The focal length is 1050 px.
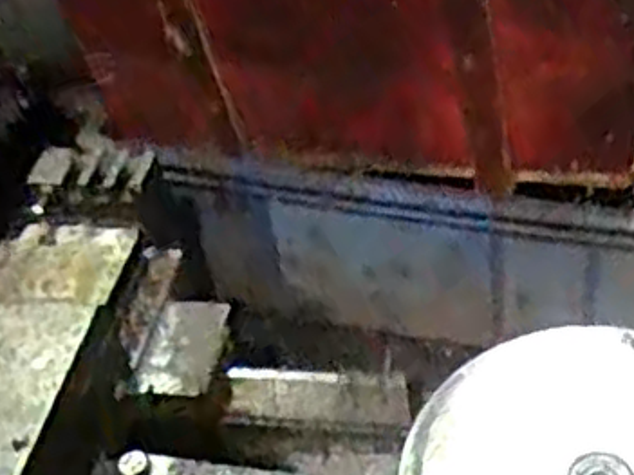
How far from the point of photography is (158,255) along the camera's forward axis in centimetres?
63.3

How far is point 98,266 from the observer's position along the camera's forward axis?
0.608 m

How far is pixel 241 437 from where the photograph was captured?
580 millimetres

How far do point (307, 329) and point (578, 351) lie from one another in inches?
10.75

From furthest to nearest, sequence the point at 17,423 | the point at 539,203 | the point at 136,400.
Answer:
the point at 539,203
the point at 136,400
the point at 17,423

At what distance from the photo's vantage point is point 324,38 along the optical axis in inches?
26.27

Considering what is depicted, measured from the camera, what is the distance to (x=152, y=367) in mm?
576

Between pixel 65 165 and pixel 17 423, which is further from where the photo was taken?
pixel 65 165

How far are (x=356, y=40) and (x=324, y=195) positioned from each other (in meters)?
0.101

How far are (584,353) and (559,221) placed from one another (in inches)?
5.08

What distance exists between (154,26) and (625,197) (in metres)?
0.314

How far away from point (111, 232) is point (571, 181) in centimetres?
27.4

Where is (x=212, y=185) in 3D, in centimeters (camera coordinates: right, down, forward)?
(-6.6, -3.3, 71.3)

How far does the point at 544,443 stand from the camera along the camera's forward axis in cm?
50.9

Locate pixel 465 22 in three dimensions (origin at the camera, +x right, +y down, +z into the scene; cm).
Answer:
(9.0, -13.0, 64.1)

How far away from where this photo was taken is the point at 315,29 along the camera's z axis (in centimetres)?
66.1

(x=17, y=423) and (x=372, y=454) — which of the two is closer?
(x=17, y=423)

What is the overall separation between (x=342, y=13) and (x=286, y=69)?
0.055m

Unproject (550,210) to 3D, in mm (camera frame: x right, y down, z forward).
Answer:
(144, -17, 640)

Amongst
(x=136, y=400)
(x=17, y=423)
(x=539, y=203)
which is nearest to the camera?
(x=17, y=423)

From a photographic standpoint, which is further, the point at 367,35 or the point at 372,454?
the point at 367,35

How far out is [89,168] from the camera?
0.657 metres

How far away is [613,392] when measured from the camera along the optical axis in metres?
0.518
